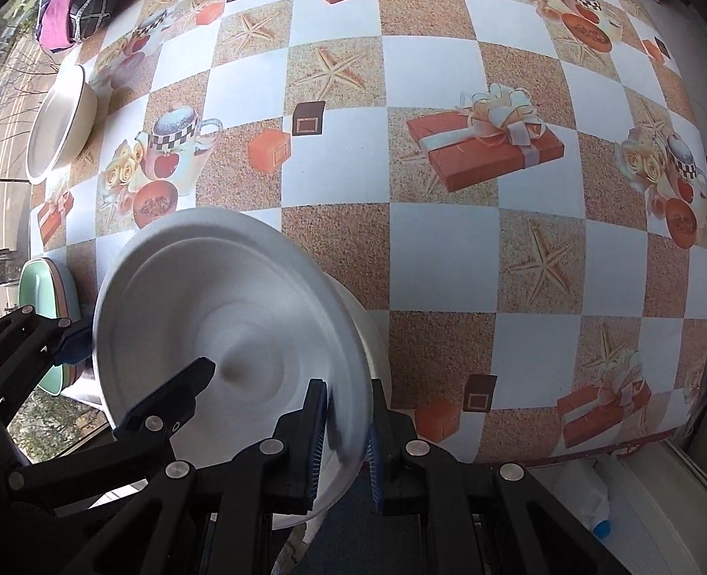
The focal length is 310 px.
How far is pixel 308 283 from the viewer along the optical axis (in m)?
0.09

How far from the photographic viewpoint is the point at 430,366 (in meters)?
0.18

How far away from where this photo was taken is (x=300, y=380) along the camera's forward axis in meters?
0.13

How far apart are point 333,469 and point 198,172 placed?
0.658 feet

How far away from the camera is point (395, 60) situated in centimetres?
15.8

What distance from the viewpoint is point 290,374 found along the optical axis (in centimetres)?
13.1

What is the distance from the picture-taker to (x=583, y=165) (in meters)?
0.15

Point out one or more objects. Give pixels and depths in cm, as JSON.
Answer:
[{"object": "tabletop", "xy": [442, 249], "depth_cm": 17.1}]

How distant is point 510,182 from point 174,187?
8.94 inches

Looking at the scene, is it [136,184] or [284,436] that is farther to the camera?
[136,184]

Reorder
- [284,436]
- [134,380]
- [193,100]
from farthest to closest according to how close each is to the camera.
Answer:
[193,100], [134,380], [284,436]

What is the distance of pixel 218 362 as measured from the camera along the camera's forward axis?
138mm

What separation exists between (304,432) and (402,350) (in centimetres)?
11.0

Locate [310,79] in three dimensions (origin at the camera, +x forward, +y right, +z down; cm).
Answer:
(16.8, -2.7, -13.9)

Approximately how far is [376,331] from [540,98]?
0.19 metres

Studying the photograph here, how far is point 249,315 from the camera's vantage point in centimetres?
13.2

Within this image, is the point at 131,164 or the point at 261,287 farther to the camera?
the point at 131,164

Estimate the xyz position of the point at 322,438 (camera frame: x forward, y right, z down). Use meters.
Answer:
(0.087, -0.010, 0.047)
